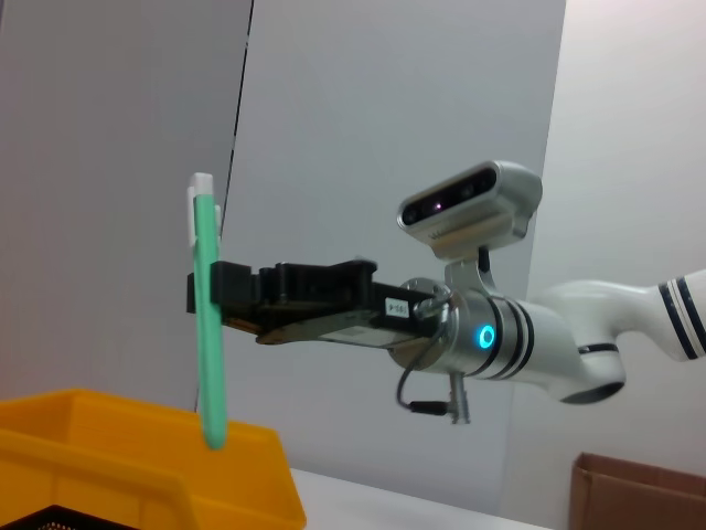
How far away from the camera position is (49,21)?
1.874 ft

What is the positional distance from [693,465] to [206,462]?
2443 mm

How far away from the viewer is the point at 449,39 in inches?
33.92

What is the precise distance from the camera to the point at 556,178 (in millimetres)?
2390

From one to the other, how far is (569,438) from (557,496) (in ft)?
0.725

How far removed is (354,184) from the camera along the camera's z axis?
0.875 metres

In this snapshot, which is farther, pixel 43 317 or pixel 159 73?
pixel 159 73

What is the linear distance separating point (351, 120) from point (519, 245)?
0.271 m

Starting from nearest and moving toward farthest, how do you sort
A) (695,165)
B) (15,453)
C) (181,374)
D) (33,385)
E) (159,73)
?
(15,453), (33,385), (159,73), (181,374), (695,165)

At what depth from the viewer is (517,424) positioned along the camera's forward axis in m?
2.606

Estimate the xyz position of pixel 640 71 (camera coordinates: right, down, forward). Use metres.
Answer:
(1.010, -0.676, 2.327)

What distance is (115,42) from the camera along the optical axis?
25.98 inches

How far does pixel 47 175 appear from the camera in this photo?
587mm

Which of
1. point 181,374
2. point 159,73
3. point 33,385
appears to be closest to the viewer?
point 33,385

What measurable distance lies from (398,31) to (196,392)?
543 millimetres

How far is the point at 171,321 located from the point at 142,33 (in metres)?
0.327

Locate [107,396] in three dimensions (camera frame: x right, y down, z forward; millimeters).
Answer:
(-196, 106, 557)

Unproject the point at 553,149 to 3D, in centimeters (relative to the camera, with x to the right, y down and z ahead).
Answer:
(73.6, -42.1, 239.7)

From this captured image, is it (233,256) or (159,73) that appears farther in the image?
(233,256)

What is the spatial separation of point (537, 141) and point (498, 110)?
63 millimetres

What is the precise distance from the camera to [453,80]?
0.856 m

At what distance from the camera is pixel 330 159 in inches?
34.91
